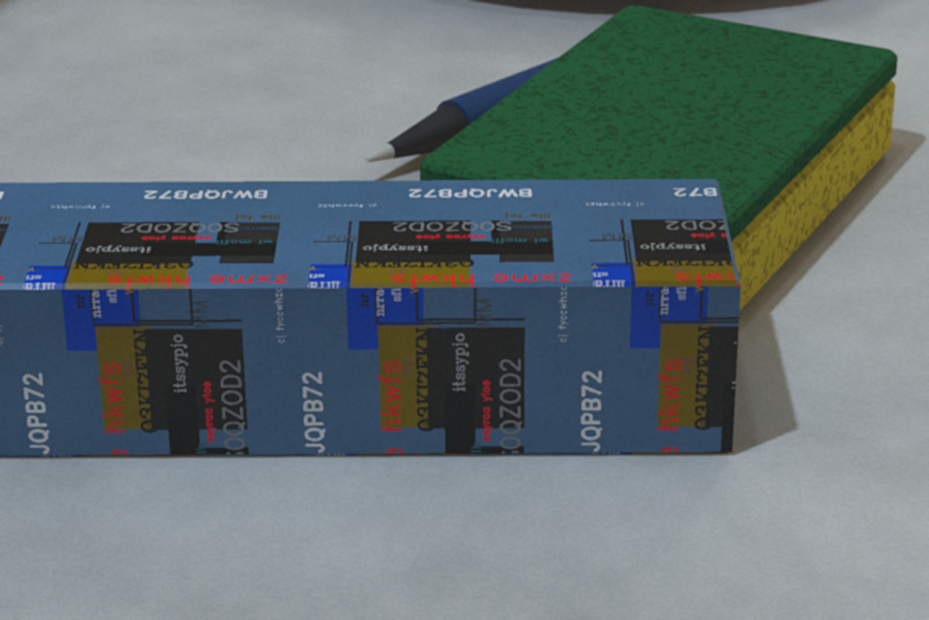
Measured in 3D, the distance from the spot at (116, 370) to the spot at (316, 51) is 205 millimeters.
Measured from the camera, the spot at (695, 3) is 659 millimeters away.
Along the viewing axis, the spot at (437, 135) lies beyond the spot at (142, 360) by 122 millimeters.
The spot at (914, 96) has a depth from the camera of 600 millimeters.
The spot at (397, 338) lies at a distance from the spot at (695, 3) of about 249 millimeters.
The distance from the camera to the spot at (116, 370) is 440 millimeters.
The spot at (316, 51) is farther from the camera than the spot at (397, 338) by 192 millimeters.
